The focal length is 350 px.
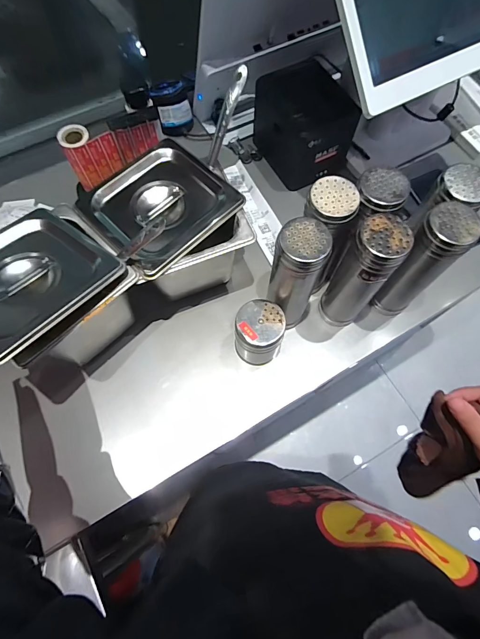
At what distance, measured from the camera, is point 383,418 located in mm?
1376

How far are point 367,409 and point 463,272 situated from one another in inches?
23.72

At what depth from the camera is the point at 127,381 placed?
0.54 metres

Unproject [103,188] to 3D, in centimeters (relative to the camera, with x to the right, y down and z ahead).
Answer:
(-18.2, -17.5, 48.1)

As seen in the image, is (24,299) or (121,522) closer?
(24,299)

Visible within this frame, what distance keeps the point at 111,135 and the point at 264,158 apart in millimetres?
287

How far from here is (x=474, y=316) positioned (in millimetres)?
1496

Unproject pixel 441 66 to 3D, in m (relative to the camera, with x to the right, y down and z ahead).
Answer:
(0.316, -0.397, 0.567)

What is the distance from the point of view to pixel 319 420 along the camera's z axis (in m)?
1.35

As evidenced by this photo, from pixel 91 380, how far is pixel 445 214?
52.5 cm

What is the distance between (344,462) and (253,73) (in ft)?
4.06

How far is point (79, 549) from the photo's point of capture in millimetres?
506

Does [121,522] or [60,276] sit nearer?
[60,276]

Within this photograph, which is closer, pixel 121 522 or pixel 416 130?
pixel 416 130

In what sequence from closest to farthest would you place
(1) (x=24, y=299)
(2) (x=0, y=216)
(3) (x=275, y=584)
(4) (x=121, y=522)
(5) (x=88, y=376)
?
(3) (x=275, y=584) < (1) (x=24, y=299) < (5) (x=88, y=376) < (2) (x=0, y=216) < (4) (x=121, y=522)

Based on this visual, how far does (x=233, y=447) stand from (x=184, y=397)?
0.70m

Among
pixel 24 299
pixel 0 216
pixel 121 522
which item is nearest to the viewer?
pixel 24 299

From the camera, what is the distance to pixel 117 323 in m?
0.53

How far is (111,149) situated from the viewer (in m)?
0.57

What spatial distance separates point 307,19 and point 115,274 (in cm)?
57.1

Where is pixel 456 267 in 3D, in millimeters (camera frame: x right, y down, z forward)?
(692, -166, 1137)

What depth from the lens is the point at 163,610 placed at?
192 millimetres

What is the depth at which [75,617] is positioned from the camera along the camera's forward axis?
0.20 meters
